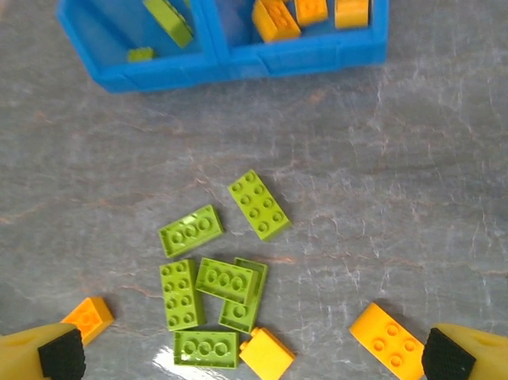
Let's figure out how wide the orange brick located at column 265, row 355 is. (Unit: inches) 1.6 in
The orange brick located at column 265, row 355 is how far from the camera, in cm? 30.0 cm
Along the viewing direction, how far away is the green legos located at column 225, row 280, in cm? 32.6 cm
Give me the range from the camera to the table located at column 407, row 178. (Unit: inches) 12.2 in
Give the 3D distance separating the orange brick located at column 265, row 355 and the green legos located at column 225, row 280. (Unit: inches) 3.0 in
